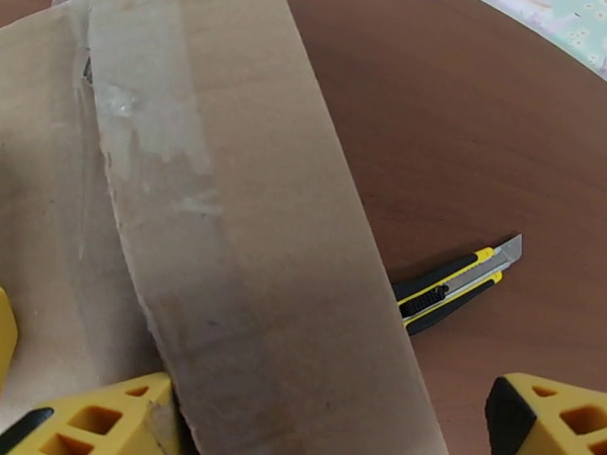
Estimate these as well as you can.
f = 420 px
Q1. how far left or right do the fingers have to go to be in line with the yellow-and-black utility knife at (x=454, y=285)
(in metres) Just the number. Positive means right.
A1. 0.077

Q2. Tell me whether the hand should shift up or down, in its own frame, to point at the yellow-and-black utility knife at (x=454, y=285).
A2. down

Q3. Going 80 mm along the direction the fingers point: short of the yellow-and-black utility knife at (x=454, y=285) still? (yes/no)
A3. Yes

